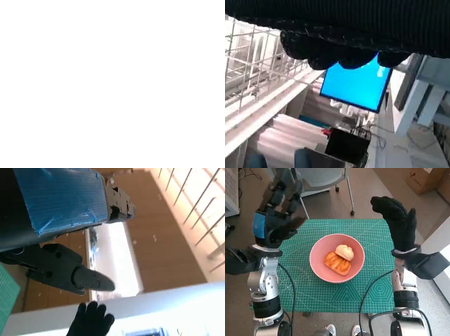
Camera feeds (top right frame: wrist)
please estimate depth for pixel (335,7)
About 6.2 centimetres.
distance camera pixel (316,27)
About 6.7 centimetres.
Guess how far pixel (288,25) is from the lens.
About 7.0 centimetres.
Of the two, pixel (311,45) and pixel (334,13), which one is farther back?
Pixel (311,45).
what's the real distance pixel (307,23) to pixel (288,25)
About 0.6 centimetres.
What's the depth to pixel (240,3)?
About 7.0 centimetres.
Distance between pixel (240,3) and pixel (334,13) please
About 2.8 centimetres.
